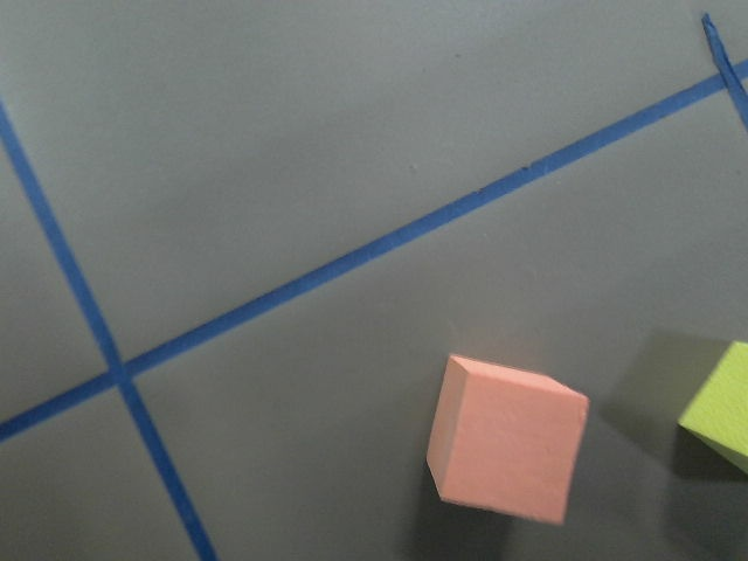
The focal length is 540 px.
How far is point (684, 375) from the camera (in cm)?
32.0
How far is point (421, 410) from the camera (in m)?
0.318
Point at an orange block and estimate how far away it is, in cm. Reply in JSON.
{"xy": [507, 429], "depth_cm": 25.9}
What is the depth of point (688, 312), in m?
0.320
